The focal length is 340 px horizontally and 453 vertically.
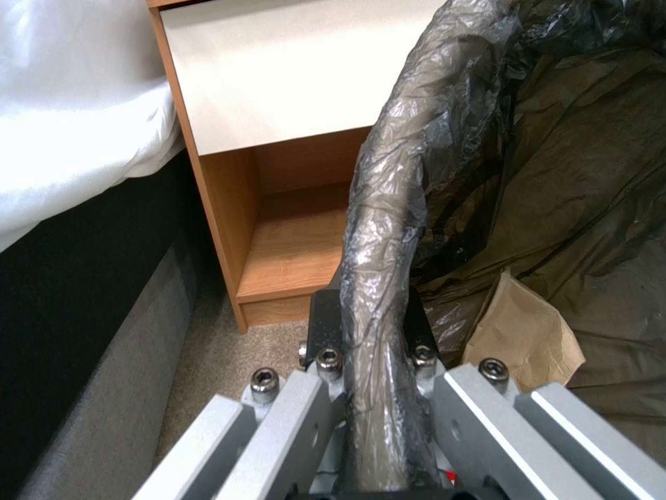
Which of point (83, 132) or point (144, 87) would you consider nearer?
point (83, 132)

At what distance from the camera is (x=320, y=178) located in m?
0.834

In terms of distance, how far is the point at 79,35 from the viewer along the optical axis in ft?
1.148

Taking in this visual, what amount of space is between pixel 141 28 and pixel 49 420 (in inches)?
14.40

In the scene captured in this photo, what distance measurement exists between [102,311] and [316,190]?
1.727 feet

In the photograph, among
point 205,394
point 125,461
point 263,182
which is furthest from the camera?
point 263,182

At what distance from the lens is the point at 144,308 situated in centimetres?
48.9

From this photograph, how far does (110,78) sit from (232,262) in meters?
0.271

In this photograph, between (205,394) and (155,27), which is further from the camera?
(205,394)

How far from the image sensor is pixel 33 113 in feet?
0.965

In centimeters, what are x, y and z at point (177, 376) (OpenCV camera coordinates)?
(-26.7, 16.1, 58.1)

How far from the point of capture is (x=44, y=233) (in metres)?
0.296

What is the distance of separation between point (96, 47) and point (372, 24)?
321 millimetres

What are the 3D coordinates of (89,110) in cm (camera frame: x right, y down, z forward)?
(-25.5, -11.3, 35.2)

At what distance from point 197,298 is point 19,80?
0.453m

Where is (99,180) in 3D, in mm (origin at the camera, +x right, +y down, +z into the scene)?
(-231, -54, 334)

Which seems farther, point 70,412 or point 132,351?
point 132,351

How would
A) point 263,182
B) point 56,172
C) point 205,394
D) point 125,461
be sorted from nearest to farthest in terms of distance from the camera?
1. point 56,172
2. point 125,461
3. point 205,394
4. point 263,182

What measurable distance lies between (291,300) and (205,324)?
7.18 inches

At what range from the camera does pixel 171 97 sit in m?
0.468

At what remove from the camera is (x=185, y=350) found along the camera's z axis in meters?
0.617

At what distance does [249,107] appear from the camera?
0.462 m

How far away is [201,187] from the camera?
0.507 metres
